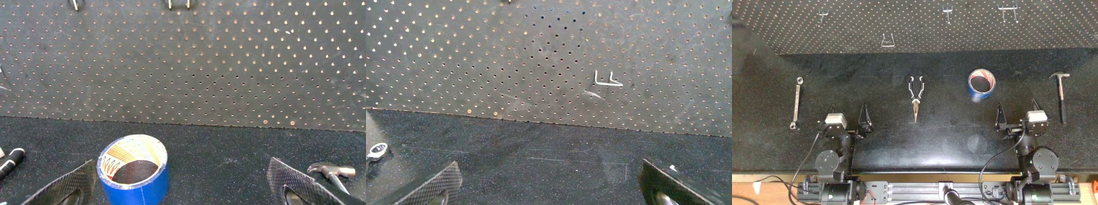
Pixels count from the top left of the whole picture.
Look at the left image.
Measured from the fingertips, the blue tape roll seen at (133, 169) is 21.3cm away.
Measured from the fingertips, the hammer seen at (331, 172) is 27.3cm away.
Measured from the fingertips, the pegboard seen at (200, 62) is 24.5cm away.
